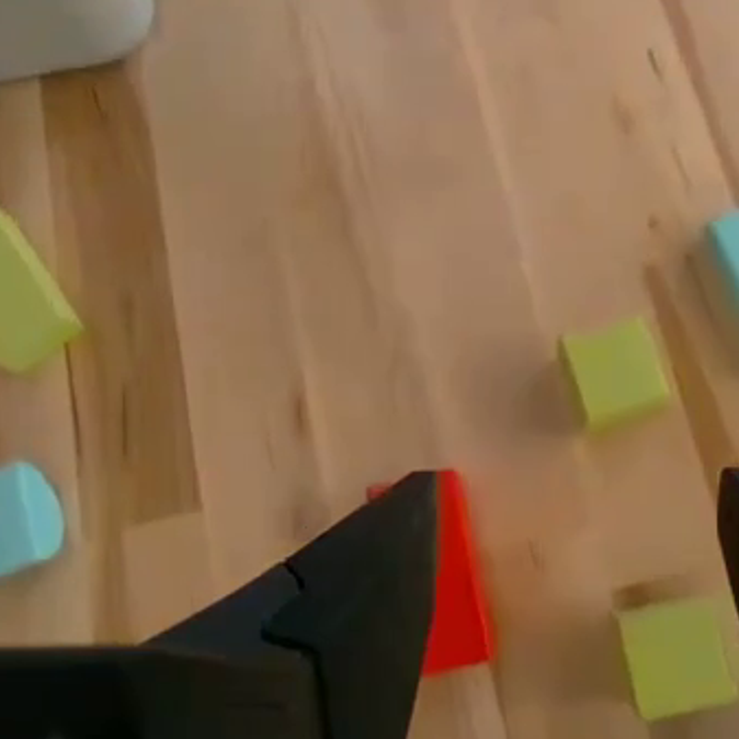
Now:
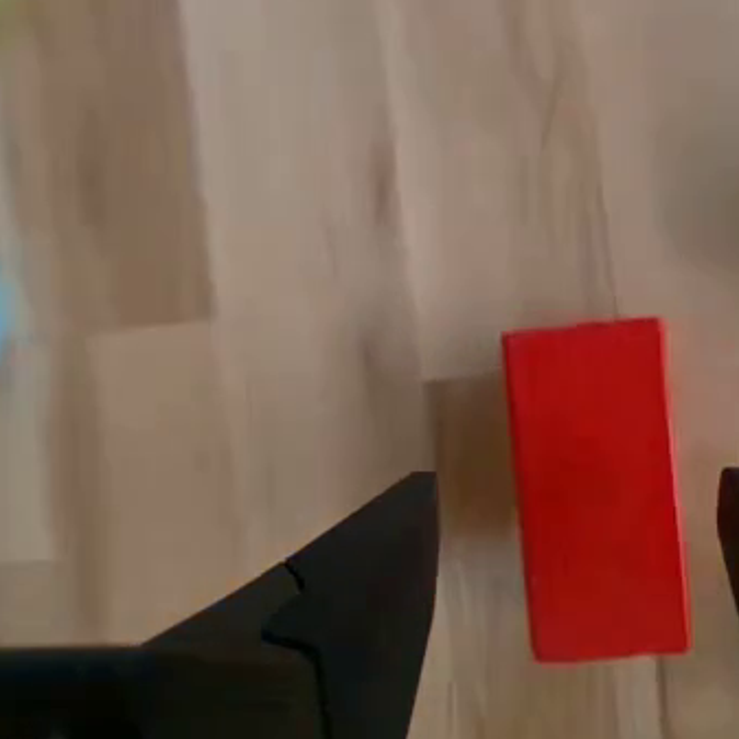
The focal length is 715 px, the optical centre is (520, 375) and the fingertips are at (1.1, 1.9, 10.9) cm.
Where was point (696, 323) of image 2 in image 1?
[491, 472]
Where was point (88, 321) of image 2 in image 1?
[123, 520]
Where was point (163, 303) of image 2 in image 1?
[169, 503]
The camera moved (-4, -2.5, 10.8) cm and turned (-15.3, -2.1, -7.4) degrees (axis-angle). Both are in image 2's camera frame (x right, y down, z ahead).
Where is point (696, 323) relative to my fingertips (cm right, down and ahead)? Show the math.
Same point in image 1: (491, 472)
Lens distortion: small
With the camera's turn undone = (491, 472) rotated by (15.3, 2.1, 7.4) degrees = (517, 278)
Disparity in x = 517 - 696 = -179 px
Pixels from centre = 517 - 520 = -3 px
Depth = (focal length × move right - pixels from centre × move ahead) / disparity = (715 × (-4) - (-3) × 10.8) / (-179) = (-2860 - (-32.4)) / (-179) = -2827.6 / (-179) = 15.8 cm
Right of the camera = (x - centre x) × depth / focal length = (696 - 520) × 15.8 / 715 = 3.9 cm
Down from the camera = (y - centre y) × depth / focal length = (323 - 375) × 15.8 / 715 = -1.1 cm
From the fingertips = (right, down, depth) - fingertips = (3.9, -1.1, 15.8) - (1.1, 1.9, 10.9) = (2.8, -3.0, 4.9) cm
Between the fingers? no
